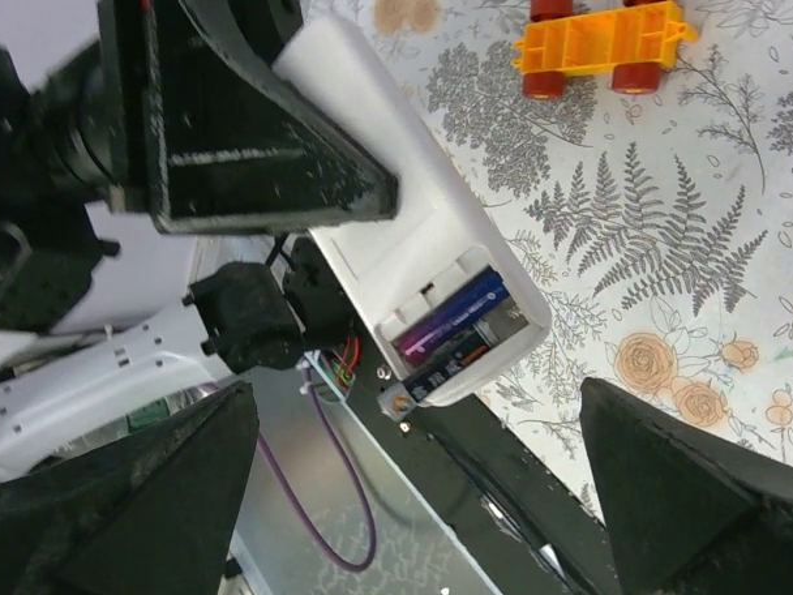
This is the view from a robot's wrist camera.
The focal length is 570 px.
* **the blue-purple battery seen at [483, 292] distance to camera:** 16.9 cm.
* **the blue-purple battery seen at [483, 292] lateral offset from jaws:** 1.9 cm to the right.
